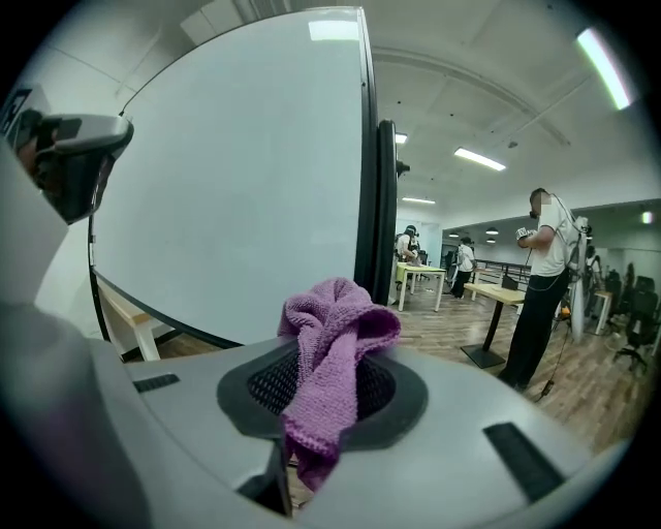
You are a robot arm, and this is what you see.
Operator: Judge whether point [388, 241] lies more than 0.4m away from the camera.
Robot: Nope.
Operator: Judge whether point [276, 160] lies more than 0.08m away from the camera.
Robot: Yep.
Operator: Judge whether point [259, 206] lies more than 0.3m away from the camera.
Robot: Nope.
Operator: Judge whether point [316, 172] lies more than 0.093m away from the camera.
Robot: Yep.
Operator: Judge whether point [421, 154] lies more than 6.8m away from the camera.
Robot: Nope.
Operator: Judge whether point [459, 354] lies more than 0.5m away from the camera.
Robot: Yep.
